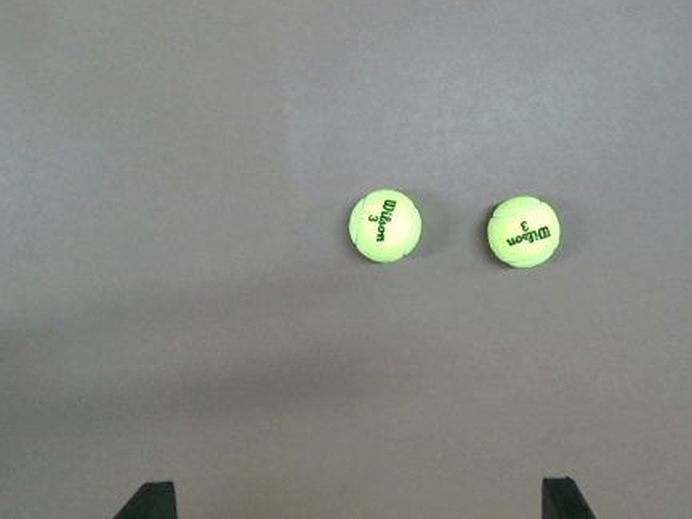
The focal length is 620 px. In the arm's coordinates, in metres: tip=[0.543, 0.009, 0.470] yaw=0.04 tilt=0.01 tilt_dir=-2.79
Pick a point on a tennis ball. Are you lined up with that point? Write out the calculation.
Tennis ball: pixel (385, 226)
Going straight down, the gripper lands at: (389, 268)
Offset right in the picture: about -0.003 m
Offset up in the picture: about 0.047 m
Picture right, in the arm's axes = (cos(yaw), sin(yaw)) = (cos(0.04), sin(0.04)) = (0.999, 0.040)
Picture up, in the arm's axes = (-sin(yaw), cos(yaw)) = (-0.040, 0.999)
Move = offset right * picture right + offset up * picture up = -0.003 * (0.999, 0.040) + 0.047 * (-0.040, 0.999) = (-0.005, 0.047) m
Target = tip + move = (0.543, 0.009) + (-0.005, 0.047) = (0.538, 0.056) m
Distance to move = sqrt((-0.005)^2 + 0.047^2) = 0.047 m
Lined up (within 0.02 m)? 0.047 >= 0.02, so no
